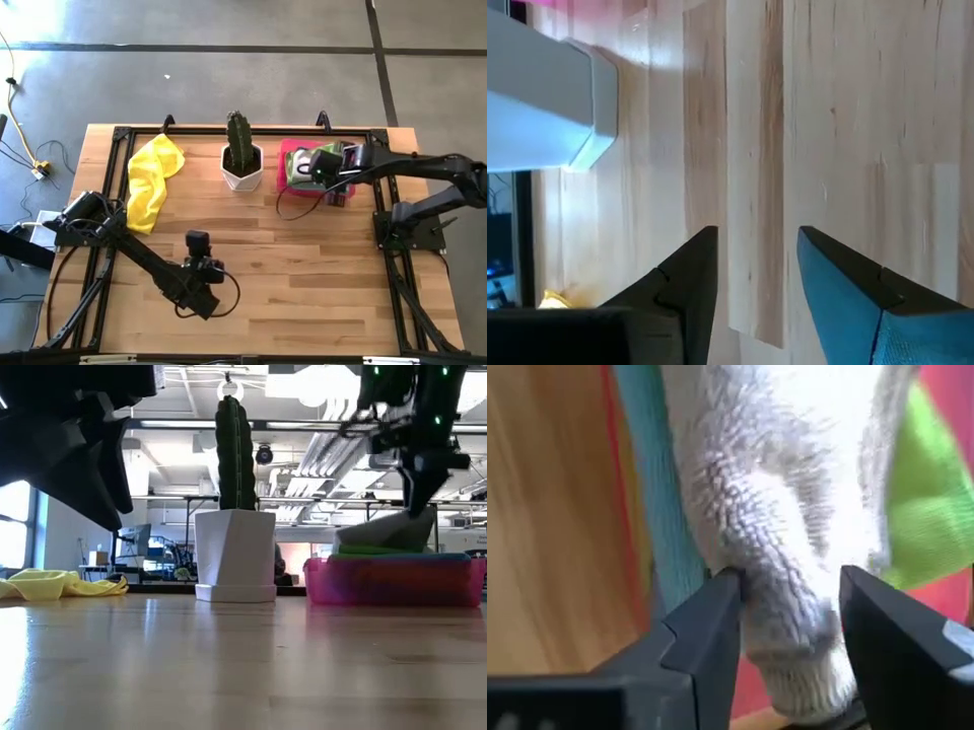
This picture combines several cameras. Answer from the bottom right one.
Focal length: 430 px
please estimate depth for the towel at pixel 778,623
Tell me briefly. 104 mm, roughly.
Determine the lateral and vertical displacement of the end effector required to align it with the towel at pixel 778,623 in the end effector's frame. Tell me briefly. Just 4 mm left and 6 mm down.
